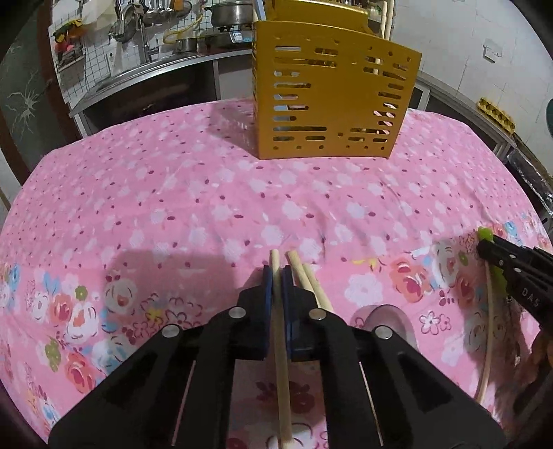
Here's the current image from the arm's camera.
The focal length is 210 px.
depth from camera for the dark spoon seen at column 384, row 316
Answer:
10.4 cm
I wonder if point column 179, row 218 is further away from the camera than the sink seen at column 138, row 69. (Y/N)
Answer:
N
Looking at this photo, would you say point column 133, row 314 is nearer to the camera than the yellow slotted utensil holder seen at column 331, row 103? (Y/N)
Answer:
Y
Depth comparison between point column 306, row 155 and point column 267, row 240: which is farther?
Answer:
Point column 306, row 155
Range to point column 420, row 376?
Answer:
4.0 cm
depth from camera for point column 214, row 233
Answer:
14.5 cm
